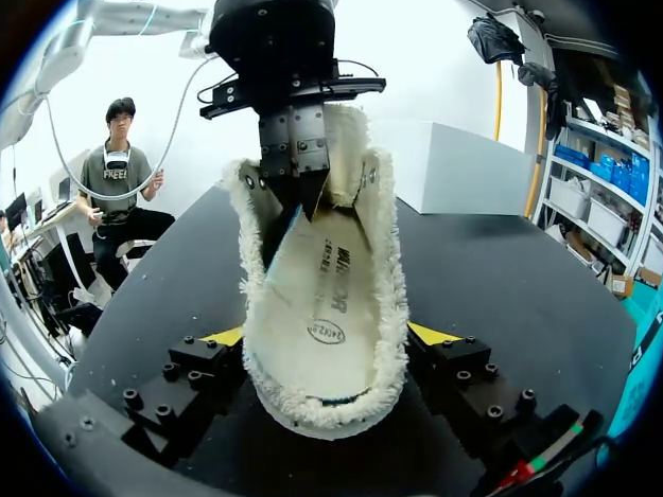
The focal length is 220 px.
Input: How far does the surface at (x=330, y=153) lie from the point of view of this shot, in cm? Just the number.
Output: 15.7
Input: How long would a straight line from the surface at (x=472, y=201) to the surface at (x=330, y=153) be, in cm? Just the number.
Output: 30.0
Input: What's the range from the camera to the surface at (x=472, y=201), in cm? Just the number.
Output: 32.7
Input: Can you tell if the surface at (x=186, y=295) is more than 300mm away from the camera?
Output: No.
